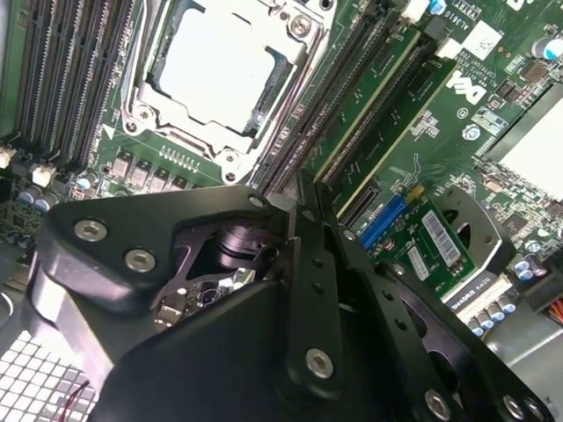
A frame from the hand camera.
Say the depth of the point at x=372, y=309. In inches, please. 3.5 inches
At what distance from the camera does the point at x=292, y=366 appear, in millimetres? 61 millimetres
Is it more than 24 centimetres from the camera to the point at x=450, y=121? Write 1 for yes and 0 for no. 0
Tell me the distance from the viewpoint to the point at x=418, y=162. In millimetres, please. 181 millimetres
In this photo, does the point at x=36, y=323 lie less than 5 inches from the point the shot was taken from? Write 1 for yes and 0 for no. 1
